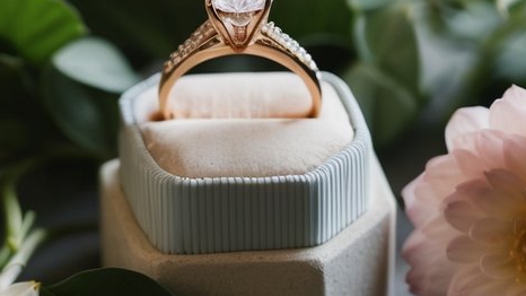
* **est. length of the velvet ring box cushion:** 3.8 cm
* **object width the ribbed ring box lid at (243, 196):** 3.7 cm
